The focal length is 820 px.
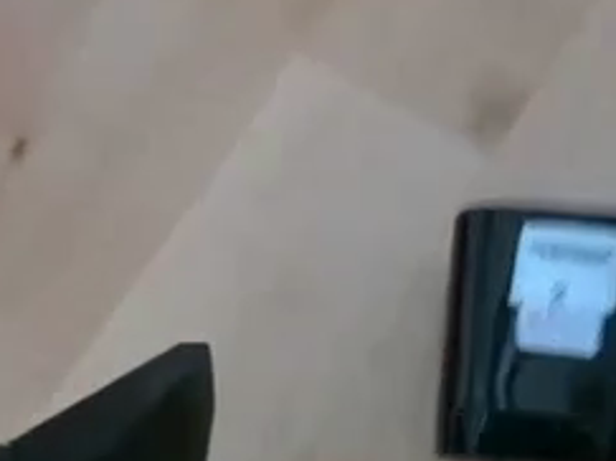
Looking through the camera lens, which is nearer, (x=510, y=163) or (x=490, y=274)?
(x=490, y=274)

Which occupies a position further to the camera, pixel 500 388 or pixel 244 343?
pixel 244 343

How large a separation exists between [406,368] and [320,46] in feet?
0.23

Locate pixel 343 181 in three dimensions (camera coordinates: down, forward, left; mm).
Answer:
(-10, 160, -7)

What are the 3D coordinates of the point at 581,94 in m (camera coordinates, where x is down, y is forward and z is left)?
(-0.026, 0.157, -0.054)

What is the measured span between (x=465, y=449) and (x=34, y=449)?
0.06m

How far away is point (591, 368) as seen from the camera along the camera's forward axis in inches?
4.38

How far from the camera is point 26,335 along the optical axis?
0.16 m

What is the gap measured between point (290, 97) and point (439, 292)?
0.05 meters

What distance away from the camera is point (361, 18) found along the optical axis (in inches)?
6.70

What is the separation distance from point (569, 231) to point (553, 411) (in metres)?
0.03

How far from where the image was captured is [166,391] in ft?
0.30

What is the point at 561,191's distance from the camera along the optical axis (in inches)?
5.99

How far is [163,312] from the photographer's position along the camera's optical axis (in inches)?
6.23

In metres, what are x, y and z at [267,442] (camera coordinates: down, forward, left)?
(0.038, 0.147, 0.007)

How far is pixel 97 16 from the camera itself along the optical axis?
7.13 inches

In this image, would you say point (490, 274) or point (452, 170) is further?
point (452, 170)

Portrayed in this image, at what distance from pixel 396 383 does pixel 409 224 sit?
3.0 cm

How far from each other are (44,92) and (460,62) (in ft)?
0.29

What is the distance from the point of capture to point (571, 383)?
0.11 metres

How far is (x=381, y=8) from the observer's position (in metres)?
0.17
